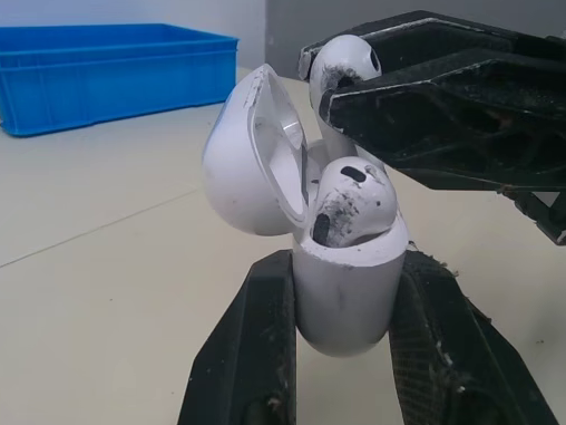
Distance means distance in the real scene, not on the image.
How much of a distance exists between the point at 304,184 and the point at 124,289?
0.671ft

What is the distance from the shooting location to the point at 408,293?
7.2 centimetres

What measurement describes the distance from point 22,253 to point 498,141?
29.2 cm

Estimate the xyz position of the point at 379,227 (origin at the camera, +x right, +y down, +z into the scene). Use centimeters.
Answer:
(1.6, 0.2, 7.2)

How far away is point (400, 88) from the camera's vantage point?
0.077 meters

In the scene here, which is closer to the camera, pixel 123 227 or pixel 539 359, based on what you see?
pixel 539 359

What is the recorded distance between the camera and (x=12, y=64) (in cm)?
44.0

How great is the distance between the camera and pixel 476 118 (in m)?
0.079

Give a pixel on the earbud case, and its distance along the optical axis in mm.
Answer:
(349, 307), 73 mm

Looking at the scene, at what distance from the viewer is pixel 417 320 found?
0.067 meters

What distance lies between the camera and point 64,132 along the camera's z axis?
496 mm

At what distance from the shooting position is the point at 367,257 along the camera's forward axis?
7.0 cm

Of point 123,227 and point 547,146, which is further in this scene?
point 123,227

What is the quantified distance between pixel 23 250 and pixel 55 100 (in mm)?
255

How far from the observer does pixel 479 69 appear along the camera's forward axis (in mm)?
77

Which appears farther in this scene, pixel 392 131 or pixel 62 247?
pixel 62 247

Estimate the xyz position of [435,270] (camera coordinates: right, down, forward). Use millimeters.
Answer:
(27, 10, 75)
